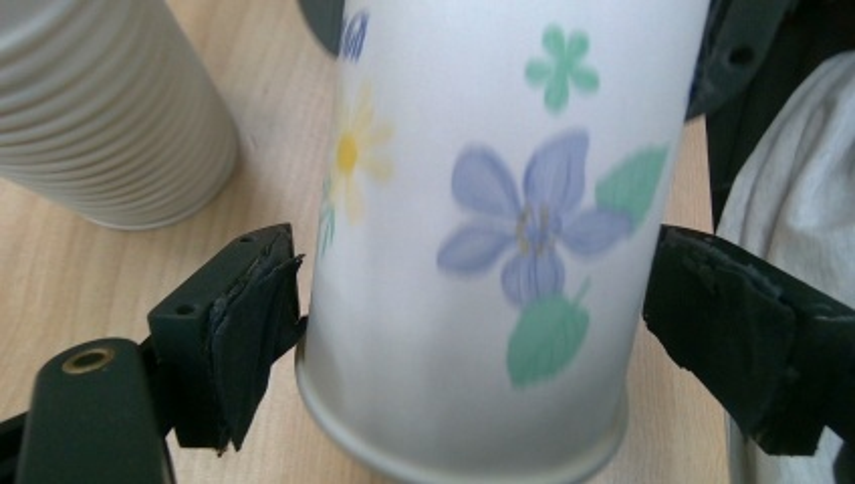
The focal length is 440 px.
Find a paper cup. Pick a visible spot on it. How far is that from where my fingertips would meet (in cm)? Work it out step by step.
Where the fingertips would meet: at (466, 250), depth: about 11.2 cm
Paper cup: at (511, 101), depth: about 5.8 cm
Ahead = object depth - fingertip depth = 5.8 - 11.2 = -5.4 cm
Right of the fingertips: about 0.1 cm
Down from the fingertips: about -2.1 cm
Straight-line distance = sqrt(ahead^2 + right^2 + down^2) = sqrt((-5.4)^2 + 0.1^2 + (-2.1)^2) = 5.8 cm
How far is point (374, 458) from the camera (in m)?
0.075
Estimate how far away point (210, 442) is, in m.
0.070
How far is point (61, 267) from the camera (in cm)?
16.5
